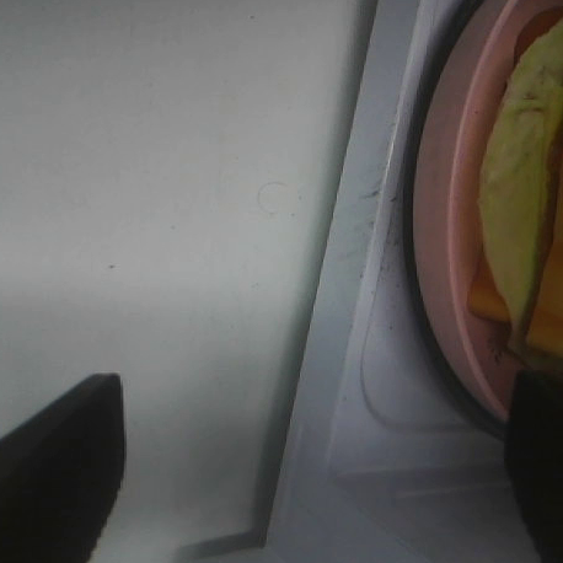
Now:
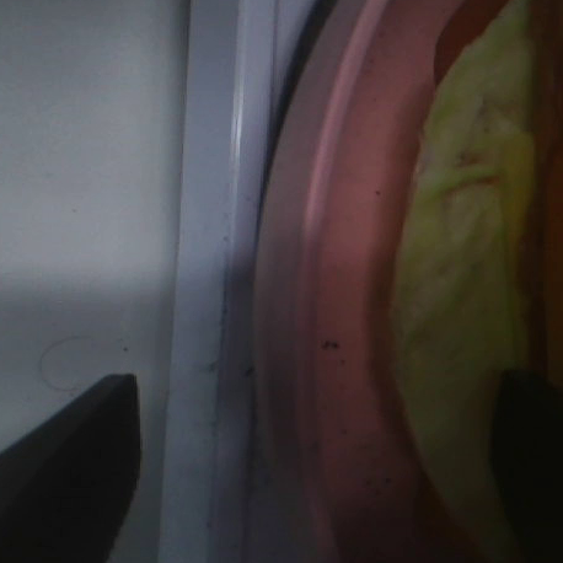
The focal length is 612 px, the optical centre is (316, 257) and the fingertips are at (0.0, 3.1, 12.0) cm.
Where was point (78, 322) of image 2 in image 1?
[280, 172]
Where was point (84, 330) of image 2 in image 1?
[282, 178]
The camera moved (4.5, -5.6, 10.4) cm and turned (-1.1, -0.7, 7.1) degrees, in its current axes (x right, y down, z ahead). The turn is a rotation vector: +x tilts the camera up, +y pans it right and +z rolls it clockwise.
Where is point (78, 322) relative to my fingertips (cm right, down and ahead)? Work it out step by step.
Same point in image 1: (280, 172)
Lens distortion: small
Without the rotation = (280, 172) rotated by (1.1, 0.7, -7.1) degrees = (276, 165)
Disparity in x = 276 - 78 = 198 px
Pixels from centre = 276 - 316 = -40 px
Depth = (focal length * move right - pixels from centre * move ahead) / disparity = (612 * 4.5 - (-40) * 10.4) / 198 = (2754 - (-416)) / 198 = 3170 / 198 = 16.0 cm
Right of the camera = (x - centre x) * depth / focal length = (78 - 316) * 16.0 / 612 = -6.2 cm
Down from the camera = (y - centre y) * depth / focal length = (322 - 257) * 16.0 / 612 = 1.7 cm
Offset = (right, down, depth) - fingertips = (-6.2, 1.7, 16.0) - (0.0, 3.1, 12.0) = (-6.2, -1.4, 4.0) cm
Would closing now pinch that exact spot? no
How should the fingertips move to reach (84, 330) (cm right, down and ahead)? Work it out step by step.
Same point in image 1: (282, 178)
Lens distortion: small
Without the rotation = (282, 178) rotated by (1.1, 0.7, -7.1) degrees = (279, 170)
Disparity in x = 279 - 84 = 195 px
Pixels from centre = 279 - 316 = -37 px
Depth = (focal length * move right - pixels from centre * move ahead) / disparity = (612 * 4.5 - (-37) * 10.4) / 195 = (2754 - (-384.8)) / 195 = 3138.8 / 195 = 16.1 cm
Right of the camera = (x - centre x) * depth / focal length = (84 - 316) * 16.1 / 612 = -6.1 cm
Down from the camera = (y - centre y) * depth / focal length = (330 - 257) * 16.1 / 612 = 1.9 cm
Offset = (right, down, depth) - fingertips = (-6.1, 1.9, 16.1) - (0.0, 3.1, 12.0) = (-6.1, -1.2, 4.1) cm
Would closing now pinch that exact spot? no
